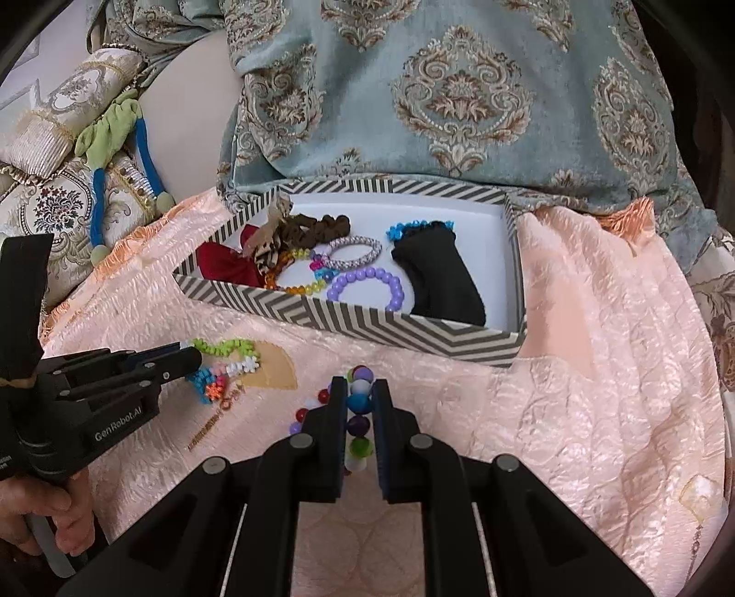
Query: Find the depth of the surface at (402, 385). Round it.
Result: around 7 inches
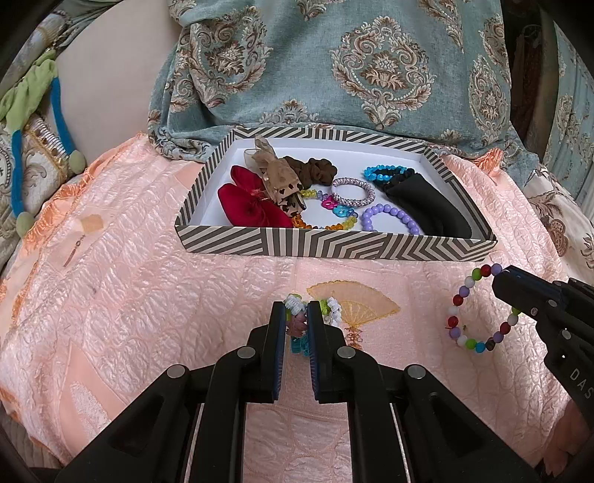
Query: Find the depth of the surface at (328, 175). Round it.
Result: around 10 inches
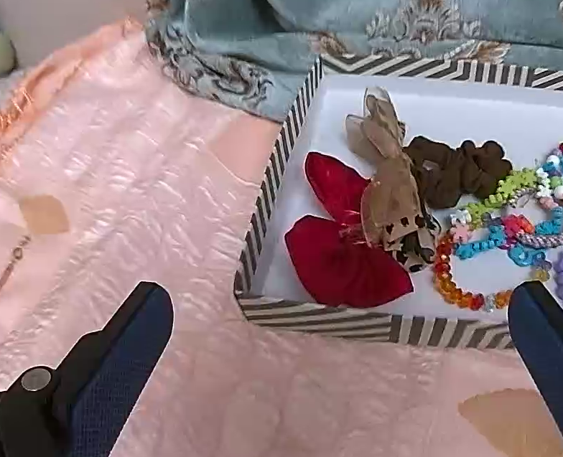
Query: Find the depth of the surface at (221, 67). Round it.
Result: around 16 inches
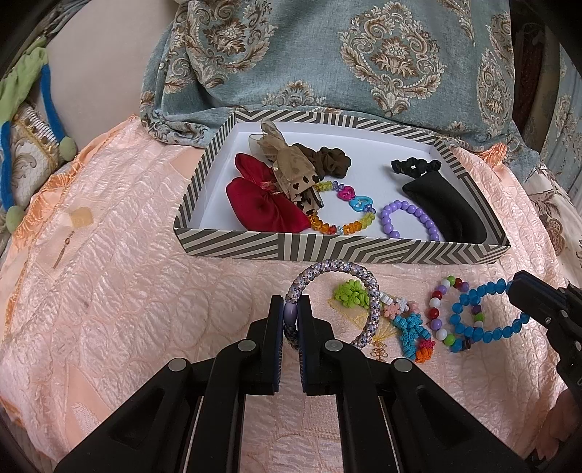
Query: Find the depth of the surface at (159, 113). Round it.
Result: around 12 inches
